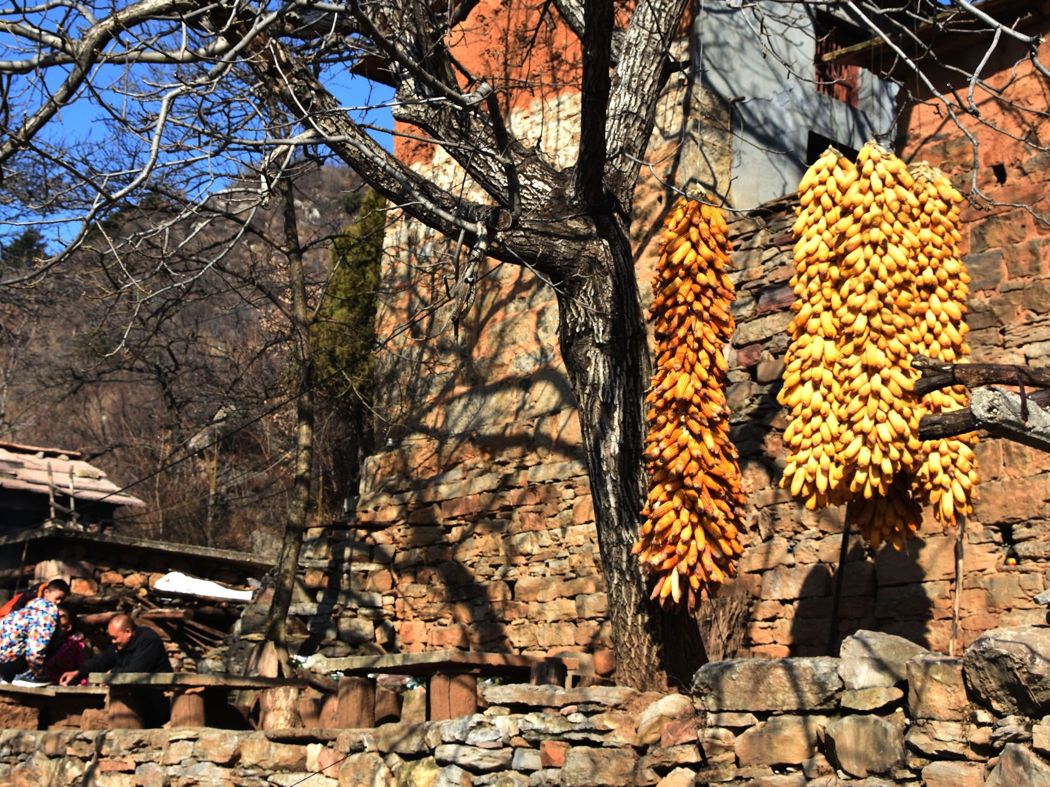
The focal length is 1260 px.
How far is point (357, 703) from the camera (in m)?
6.496
